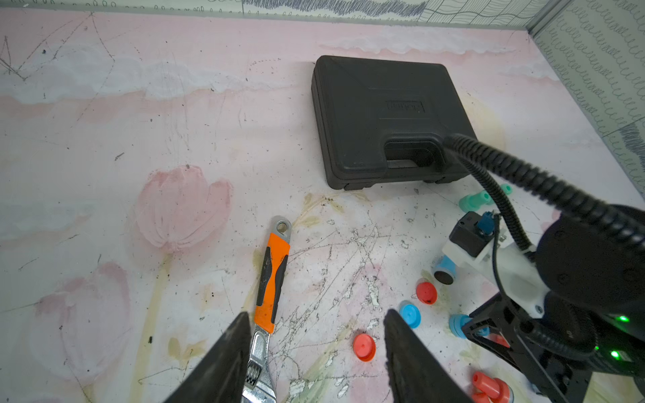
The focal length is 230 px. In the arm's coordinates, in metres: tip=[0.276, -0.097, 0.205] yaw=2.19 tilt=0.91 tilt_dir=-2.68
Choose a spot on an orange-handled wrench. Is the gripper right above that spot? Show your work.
Orange-handled wrench: at (272, 279)
Where the gripper would land: (287, 313)
Gap right in the image ≈ -0.019 m
Gap up in the image ≈ 0.033 m
Image right, in the arm's axes = (cos(yaw), sin(yaw)) = (cos(2.19), sin(2.19)) = (-0.580, 0.814)
Image up, in the arm's axes = (-sin(yaw), cos(yaw)) = (-0.814, -0.580)
Move = gap right × image right + gap up × image up = -0.019 × (-0.580, 0.814) + 0.033 × (-0.814, -0.580) = (-0.016, -0.035) m
Goal = tip + move = (0.276, -0.097) + (-0.016, -0.035) = (0.260, -0.132) m
Distance to move = √((-0.016)² + (-0.035)²) = 0.038 m
Lined up (within 0.02 m)? 0.038 ≥ 0.02, so no
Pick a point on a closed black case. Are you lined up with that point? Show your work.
Closed black case: at (380, 115)
Where the gripper would land: (287, 313)
Gap right in the image ≈ 0.112 m
Gap up in the image ≈ 0.232 m
Image right, in the arm's axes = (cos(yaw), sin(yaw)) = (cos(2.19), sin(2.19)) = (-0.580, 0.814)
Image up, in the arm's axes = (-sin(yaw), cos(yaw)) = (-0.814, -0.580)
Move = gap right × image right + gap up × image up = 0.112 × (-0.580, 0.814) + 0.232 × (-0.814, -0.580) = (-0.254, -0.043) m
Goal = tip + move = (0.276, -0.097) + (-0.254, -0.043) = (0.022, -0.140) m
Distance to move = √((-0.254)² + (-0.043)²) = 0.258 m
Lined up (within 0.02 m)? 0.258 ≥ 0.02, so no
